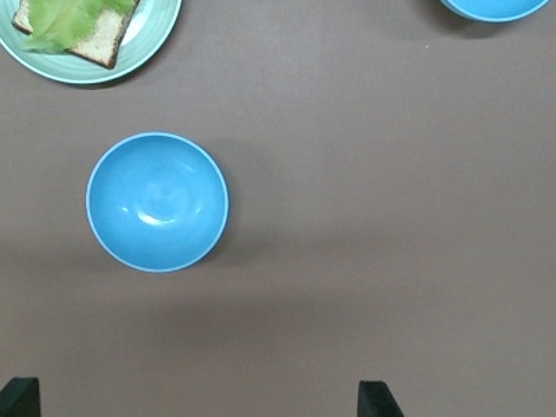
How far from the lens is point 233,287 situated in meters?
0.58

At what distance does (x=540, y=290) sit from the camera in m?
0.60

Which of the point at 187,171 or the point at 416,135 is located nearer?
the point at 187,171

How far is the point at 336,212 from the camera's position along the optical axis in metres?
0.57

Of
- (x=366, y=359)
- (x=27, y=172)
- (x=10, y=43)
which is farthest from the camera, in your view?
(x=366, y=359)

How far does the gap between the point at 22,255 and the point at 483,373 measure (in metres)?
0.52

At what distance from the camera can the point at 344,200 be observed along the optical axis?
1.873 ft

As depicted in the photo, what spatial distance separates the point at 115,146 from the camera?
49.0cm

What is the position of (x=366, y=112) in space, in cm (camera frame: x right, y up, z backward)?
(9.0, 9.9, -55.9)

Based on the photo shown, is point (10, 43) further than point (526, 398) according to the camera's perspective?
No

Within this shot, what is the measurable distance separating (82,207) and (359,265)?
0.30 metres

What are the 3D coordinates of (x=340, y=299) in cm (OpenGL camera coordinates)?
(6.6, -9.8, -58.7)

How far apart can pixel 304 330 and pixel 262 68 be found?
281 millimetres

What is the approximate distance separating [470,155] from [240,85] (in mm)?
250

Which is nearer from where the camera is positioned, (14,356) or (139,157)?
(139,157)

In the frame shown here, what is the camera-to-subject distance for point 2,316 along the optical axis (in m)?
0.56

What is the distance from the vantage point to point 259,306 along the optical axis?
0.58 meters

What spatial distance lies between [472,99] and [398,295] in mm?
220

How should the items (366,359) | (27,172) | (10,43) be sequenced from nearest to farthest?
(10,43)
(27,172)
(366,359)

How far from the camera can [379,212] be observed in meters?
0.58

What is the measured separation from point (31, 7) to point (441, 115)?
0.42 m

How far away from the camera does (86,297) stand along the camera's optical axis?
56.6 centimetres

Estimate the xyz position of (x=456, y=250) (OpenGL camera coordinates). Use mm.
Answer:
(189, -44, -588)
